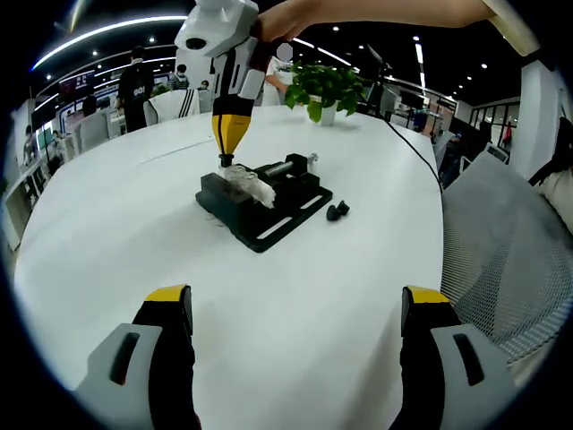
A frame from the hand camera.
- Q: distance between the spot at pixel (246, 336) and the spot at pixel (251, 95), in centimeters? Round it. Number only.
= 21
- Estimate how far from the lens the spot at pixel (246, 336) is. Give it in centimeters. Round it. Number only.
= 11
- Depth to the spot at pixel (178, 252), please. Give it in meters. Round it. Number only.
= 0.16
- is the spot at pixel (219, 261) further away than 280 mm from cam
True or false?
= False.
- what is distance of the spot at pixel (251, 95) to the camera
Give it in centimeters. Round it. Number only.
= 15
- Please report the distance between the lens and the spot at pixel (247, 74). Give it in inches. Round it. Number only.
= 6
